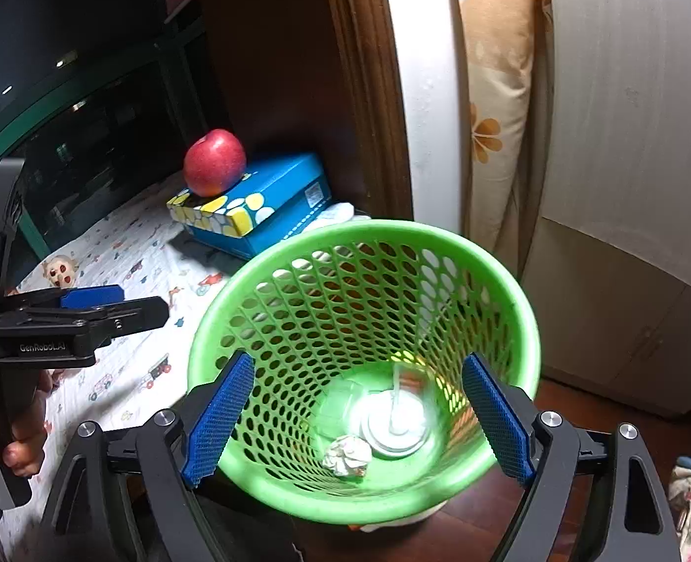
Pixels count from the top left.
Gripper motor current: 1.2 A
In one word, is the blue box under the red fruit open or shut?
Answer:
Shut
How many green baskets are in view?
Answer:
There is one green basket.
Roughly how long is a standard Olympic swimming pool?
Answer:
50 metres
Estimate the real-world distance between the spot at pixel (409, 298) and the crumpled paper ball located at (348, 455). A rough figure will do.
Answer:
200 mm
I want to know how far the crumpled paper ball located at (348, 455) is from the camera. A rough figure will do.
Answer:
318 mm
Looking at this photo, what's the depth of the spot at pixel (280, 162)? A rough figure will do.
Answer:
388 mm
I want to know how far the spot at pixel (323, 507) is from the spot at pixel (453, 341). A rough figure will do.
Answer:
237 mm
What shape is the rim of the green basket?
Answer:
Round
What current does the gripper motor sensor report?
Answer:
1.2 A
